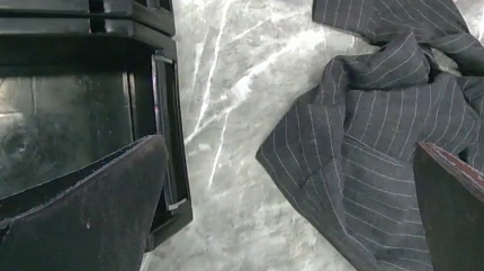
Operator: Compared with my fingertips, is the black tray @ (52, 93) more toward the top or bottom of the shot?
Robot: top
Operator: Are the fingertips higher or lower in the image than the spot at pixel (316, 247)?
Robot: higher
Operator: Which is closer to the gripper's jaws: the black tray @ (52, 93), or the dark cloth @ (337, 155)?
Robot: the dark cloth
